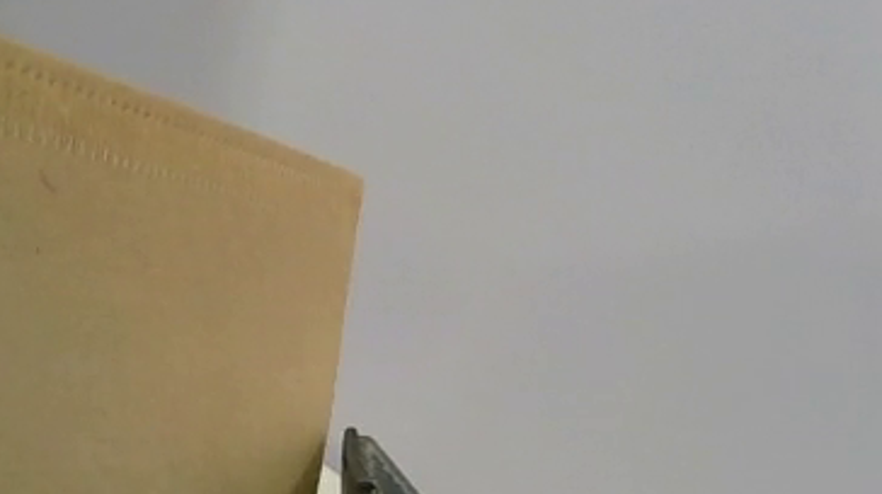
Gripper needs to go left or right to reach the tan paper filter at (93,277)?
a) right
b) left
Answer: b
